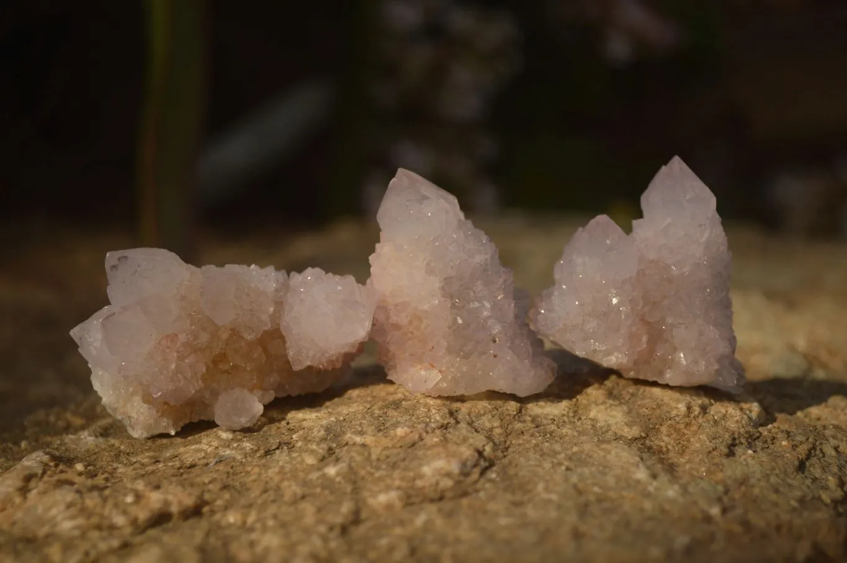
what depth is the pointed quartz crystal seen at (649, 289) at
21.2cm
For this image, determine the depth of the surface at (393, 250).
20.7cm
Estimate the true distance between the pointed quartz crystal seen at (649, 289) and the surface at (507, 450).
4.2cm
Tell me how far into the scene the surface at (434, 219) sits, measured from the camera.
20.5cm
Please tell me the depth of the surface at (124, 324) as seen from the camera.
20.2cm
